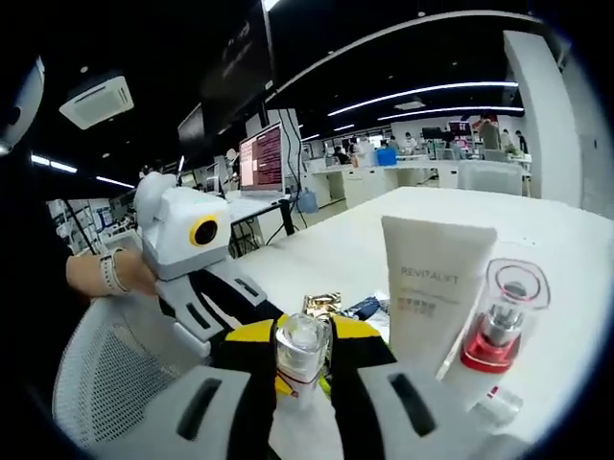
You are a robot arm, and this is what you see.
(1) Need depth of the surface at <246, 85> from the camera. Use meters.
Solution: Roughly 0.440 meters.
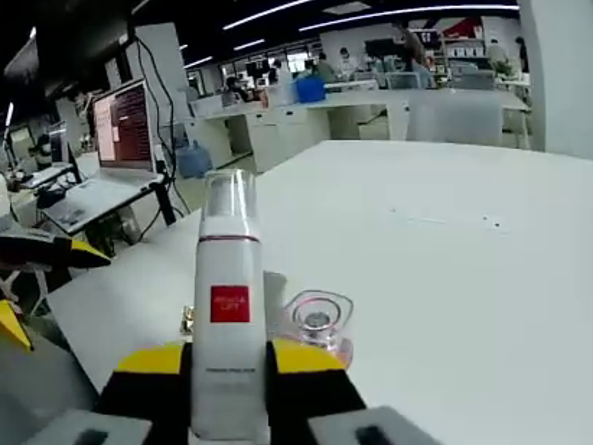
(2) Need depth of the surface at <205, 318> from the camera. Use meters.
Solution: Roughly 0.104 meters.
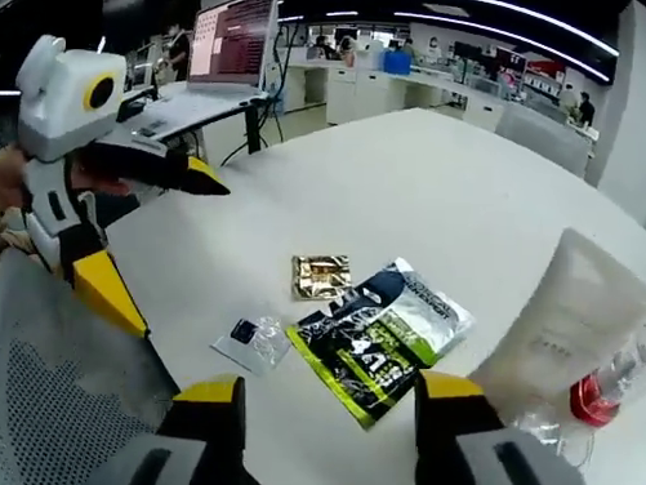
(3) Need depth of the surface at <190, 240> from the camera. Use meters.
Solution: Roughly 0.339 meters.
